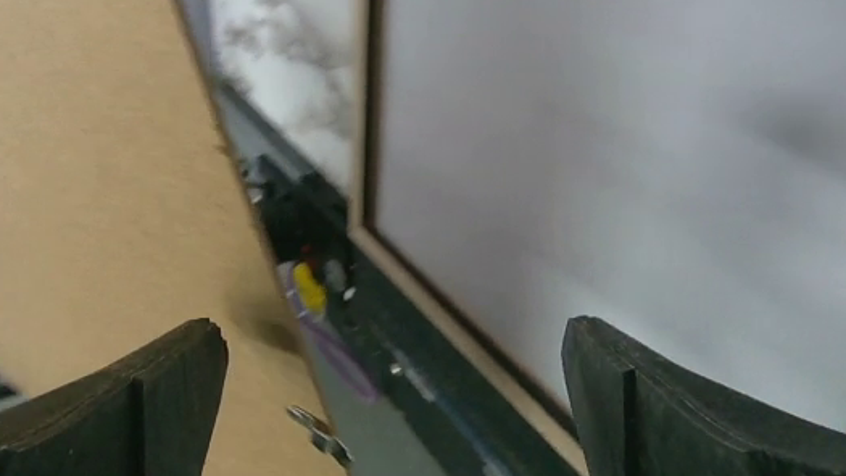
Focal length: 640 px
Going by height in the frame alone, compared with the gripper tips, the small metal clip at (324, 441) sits lower.
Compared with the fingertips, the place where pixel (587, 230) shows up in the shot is higher.
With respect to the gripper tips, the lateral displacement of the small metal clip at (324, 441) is 0.8 inches left.
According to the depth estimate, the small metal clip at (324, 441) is 6.7 inches from the camera.
